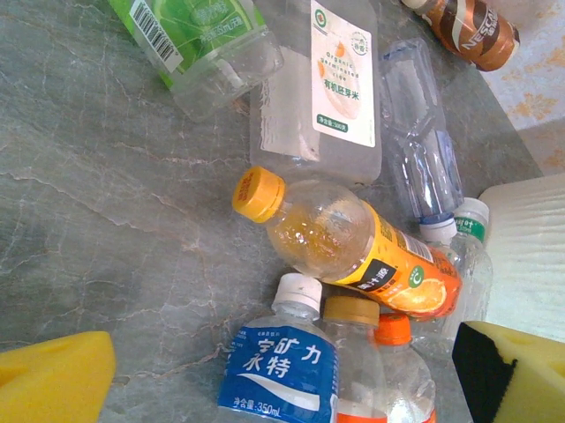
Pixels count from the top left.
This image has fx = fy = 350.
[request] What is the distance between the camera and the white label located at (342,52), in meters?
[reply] Roughly 0.233 m from the viewpoint.
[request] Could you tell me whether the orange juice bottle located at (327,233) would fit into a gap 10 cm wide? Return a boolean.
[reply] true
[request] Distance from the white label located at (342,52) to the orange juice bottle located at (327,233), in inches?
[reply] I'd say 4.9 in.
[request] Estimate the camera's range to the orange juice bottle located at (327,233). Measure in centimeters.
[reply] Around 20.7 cm.
